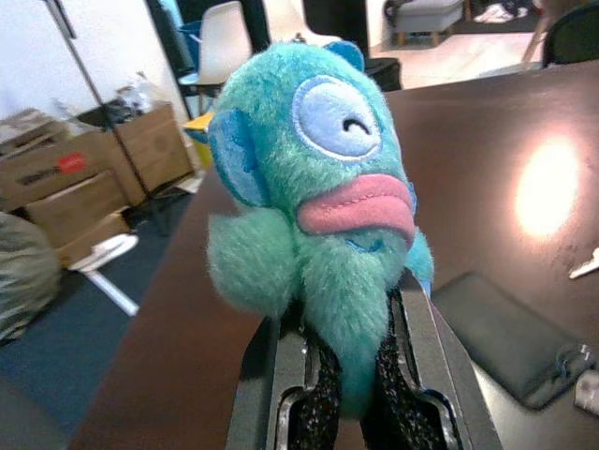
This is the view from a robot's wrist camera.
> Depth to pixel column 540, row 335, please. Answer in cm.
26.0 cm
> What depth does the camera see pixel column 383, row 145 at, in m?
0.095 m
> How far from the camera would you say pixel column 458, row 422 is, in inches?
2.4 in
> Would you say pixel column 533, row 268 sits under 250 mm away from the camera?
nope
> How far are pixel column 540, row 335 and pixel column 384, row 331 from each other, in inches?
9.7 in
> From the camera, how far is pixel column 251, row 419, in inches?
2.5 in
